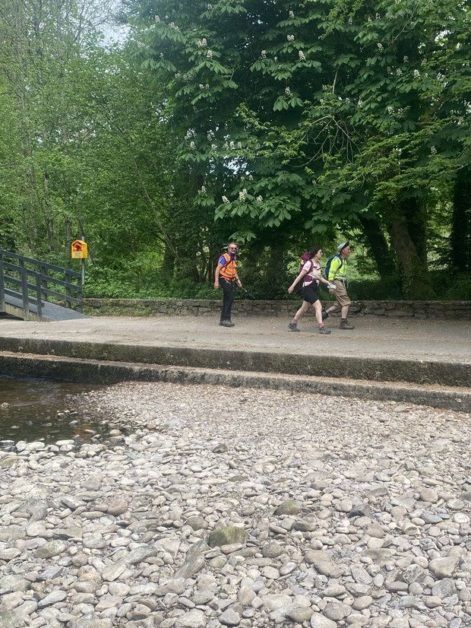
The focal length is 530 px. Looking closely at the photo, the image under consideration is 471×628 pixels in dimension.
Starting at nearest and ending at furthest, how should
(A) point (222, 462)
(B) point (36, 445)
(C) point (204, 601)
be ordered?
(C) point (204, 601) < (A) point (222, 462) < (B) point (36, 445)

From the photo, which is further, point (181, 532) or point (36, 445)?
point (36, 445)

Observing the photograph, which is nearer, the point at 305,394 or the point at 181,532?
the point at 181,532

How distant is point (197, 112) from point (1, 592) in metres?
13.1

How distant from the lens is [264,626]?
247 centimetres

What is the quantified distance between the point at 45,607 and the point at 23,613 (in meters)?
0.10

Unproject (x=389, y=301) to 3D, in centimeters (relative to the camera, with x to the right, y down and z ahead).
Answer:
(393, -31, 1335)

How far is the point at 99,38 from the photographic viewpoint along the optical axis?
1860 cm

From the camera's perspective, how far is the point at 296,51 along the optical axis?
12.6 metres

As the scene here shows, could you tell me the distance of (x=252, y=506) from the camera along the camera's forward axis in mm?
3734

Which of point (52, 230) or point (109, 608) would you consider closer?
point (109, 608)

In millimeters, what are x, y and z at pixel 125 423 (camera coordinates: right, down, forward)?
(-1296, 1309, 6395)

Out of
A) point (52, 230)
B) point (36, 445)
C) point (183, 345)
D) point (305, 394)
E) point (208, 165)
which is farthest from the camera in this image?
point (52, 230)

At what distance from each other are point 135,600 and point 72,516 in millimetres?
1239

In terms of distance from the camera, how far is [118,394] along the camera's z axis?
800 cm

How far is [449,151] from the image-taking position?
10.5 m

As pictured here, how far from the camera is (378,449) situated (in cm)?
476

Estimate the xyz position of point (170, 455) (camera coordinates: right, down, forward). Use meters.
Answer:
(-0.61, 1.34, 5.03)

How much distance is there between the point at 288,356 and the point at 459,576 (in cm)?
486

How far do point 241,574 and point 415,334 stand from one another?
8.13 meters

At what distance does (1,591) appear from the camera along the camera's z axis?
2.91m

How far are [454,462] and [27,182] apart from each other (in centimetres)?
1998

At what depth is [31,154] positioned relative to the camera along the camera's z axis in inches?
806
